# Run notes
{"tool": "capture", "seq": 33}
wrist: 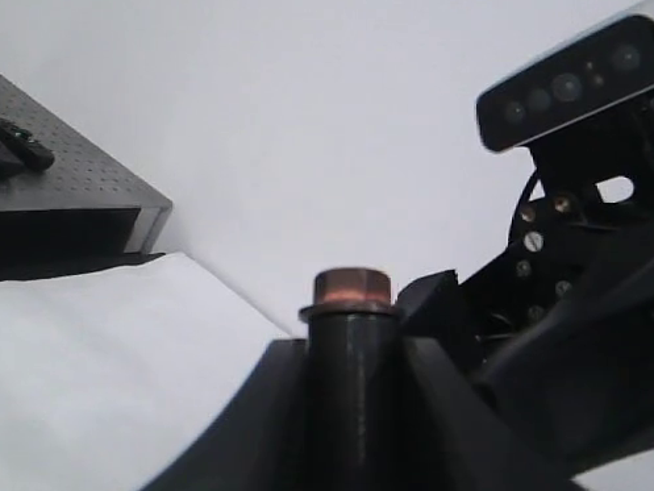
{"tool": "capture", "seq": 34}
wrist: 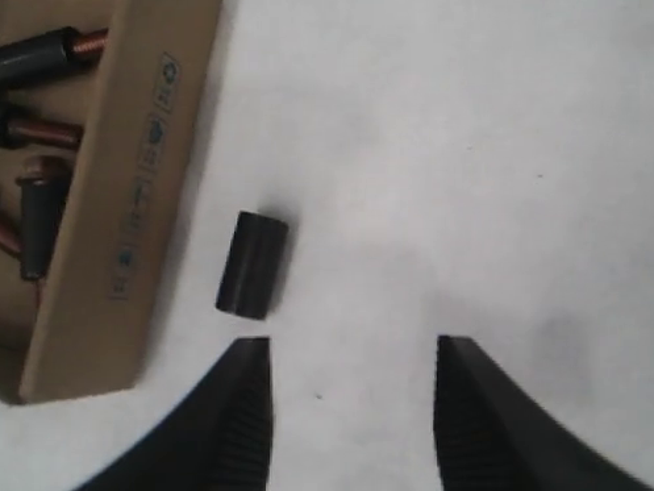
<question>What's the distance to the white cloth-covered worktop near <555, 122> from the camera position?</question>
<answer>20.2 cm.</answer>
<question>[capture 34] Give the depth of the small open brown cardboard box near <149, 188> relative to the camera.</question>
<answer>22.2 cm.</answer>
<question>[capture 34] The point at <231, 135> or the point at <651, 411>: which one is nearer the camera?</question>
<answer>The point at <651, 411>.</answer>
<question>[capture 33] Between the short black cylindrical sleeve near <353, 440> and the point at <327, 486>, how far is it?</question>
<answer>0.8 cm.</answer>
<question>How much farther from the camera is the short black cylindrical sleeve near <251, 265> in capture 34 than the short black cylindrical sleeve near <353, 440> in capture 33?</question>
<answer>10.8 cm.</answer>
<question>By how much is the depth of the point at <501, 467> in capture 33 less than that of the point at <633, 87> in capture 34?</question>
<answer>12.0 cm.</answer>
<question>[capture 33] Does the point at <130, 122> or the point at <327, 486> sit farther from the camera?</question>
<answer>The point at <130, 122>.</answer>
